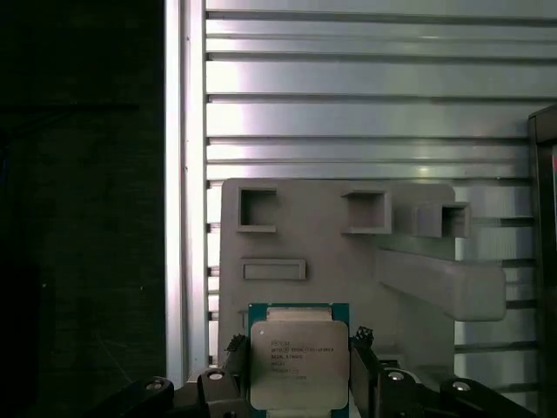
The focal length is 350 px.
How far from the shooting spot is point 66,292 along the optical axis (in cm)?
109.9

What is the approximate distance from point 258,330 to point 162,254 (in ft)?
3.394

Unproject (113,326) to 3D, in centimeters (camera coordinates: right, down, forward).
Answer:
(-52.6, 36.1, 110.0)

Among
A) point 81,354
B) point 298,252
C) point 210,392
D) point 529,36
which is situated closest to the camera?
point 210,392

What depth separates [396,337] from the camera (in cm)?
31.6

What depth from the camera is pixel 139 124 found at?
1.127 meters

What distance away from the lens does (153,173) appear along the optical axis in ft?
3.689

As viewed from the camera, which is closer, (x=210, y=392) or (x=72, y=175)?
(x=210, y=392)

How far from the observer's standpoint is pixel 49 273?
43.29 inches

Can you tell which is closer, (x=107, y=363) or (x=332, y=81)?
(x=332, y=81)

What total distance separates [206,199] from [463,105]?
0.263m

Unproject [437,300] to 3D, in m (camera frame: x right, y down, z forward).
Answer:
(0.092, 0.050, 0.197)

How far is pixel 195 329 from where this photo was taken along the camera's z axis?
31.2 centimetres

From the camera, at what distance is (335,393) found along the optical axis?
0.149 m

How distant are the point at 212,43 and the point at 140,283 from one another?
3.130 ft

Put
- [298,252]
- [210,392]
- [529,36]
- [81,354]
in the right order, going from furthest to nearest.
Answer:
[81,354] → [529,36] → [298,252] → [210,392]

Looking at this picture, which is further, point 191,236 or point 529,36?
point 529,36

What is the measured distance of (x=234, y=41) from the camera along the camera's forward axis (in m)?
0.322

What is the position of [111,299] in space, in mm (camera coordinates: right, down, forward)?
(-533, 275, 1103)

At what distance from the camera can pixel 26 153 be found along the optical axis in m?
1.111

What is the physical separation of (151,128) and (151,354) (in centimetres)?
73.5

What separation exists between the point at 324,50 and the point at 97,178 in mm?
1011

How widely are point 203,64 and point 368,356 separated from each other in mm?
288
